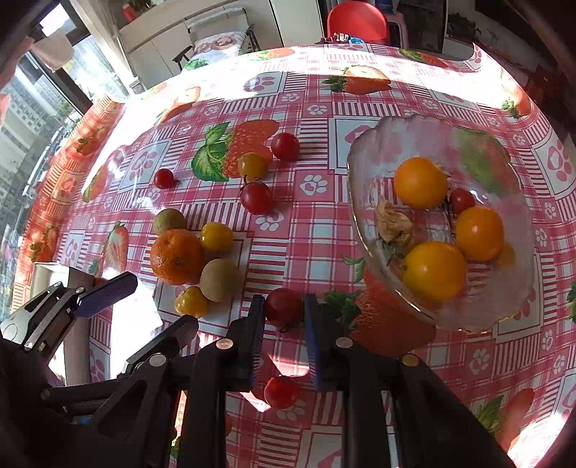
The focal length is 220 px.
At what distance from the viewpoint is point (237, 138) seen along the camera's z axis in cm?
19.3

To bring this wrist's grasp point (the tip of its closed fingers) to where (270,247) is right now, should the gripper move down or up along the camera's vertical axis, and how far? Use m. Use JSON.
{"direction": "up", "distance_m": 0.036}

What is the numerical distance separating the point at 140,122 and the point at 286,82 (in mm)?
254

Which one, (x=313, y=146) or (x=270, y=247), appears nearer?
(x=270, y=247)

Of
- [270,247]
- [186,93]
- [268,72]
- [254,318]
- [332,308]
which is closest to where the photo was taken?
[254,318]

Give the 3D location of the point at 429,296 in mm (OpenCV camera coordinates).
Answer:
(74, 25, 92)

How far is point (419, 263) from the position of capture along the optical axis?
0.095 m

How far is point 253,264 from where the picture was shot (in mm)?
146

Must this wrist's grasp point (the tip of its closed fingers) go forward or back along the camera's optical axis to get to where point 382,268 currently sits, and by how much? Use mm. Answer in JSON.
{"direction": "back", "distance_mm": 44}

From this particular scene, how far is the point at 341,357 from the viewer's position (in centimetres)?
7.3

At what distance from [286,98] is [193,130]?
111 millimetres

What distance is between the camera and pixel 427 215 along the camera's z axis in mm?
126

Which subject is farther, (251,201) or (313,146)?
(313,146)

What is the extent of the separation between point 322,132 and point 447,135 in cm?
10.6

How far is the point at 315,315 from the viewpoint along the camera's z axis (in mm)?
100

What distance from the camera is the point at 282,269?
140mm

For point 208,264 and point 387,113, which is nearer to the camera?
point 208,264

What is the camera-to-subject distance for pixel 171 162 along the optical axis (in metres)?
0.205

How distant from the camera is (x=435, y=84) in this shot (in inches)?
6.92

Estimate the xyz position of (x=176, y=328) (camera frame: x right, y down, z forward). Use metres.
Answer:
(-0.058, 0.045, 0.106)

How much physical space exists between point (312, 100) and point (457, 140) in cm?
15.0

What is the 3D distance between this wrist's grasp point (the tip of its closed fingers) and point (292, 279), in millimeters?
18

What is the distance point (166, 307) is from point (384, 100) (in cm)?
27.9

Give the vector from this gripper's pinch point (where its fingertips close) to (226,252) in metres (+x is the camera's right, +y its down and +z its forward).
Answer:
(-0.041, -0.032, 0.024)

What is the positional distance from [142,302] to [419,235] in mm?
215

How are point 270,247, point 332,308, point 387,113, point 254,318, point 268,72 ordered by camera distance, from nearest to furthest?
point 254,318 → point 332,308 → point 270,247 → point 387,113 → point 268,72

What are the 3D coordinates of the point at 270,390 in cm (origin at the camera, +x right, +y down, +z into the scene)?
(-0.6, 7.7, 10.0)
